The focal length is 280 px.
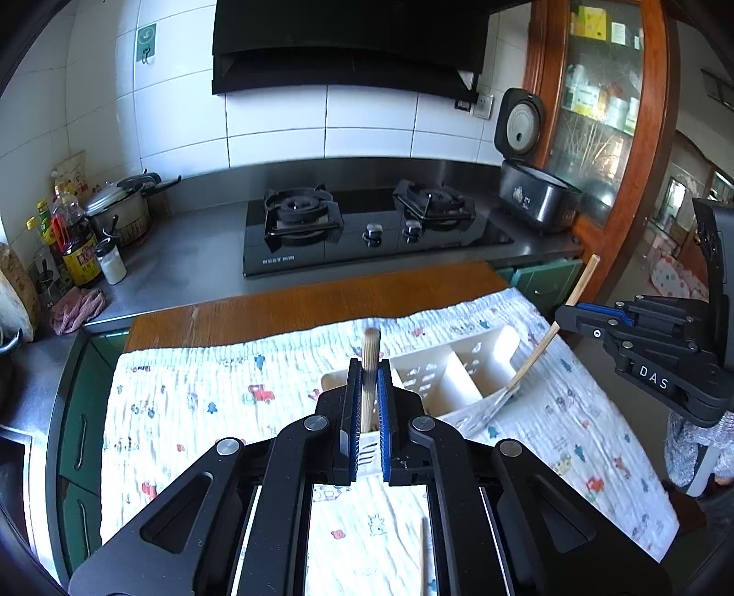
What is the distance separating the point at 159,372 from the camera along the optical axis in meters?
0.337

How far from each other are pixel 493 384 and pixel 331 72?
90.2 centimetres

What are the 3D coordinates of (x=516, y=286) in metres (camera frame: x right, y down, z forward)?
(0.436, -0.029, 0.764)

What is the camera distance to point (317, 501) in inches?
9.60

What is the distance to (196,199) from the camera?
79.2 cm

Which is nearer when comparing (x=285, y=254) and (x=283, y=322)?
(x=283, y=322)

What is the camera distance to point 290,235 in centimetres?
68.7

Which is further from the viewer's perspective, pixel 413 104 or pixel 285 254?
pixel 413 104

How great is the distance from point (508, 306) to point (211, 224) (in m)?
0.806

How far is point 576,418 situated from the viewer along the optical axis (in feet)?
1.053

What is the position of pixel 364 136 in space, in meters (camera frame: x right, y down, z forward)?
(-0.021, -0.566, 0.888)

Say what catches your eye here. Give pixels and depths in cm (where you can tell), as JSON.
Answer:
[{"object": "cream slotted utensil holder", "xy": [452, 367], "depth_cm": 26.4}, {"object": "black gas hob", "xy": [367, 224]}, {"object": "open rice cooker", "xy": [532, 192], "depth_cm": 80.4}, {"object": "wooden table", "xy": [321, 302], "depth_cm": 49.4}, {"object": "patterned cloth", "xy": [193, 404], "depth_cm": 31.3}, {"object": "pot", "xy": [122, 206]}]

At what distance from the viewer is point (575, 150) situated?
0.826m

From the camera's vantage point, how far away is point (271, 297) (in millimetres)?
493

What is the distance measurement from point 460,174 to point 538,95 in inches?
21.97

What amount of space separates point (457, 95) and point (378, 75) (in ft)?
1.011

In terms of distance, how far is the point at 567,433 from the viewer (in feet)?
0.994

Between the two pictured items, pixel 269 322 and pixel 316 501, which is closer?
pixel 316 501
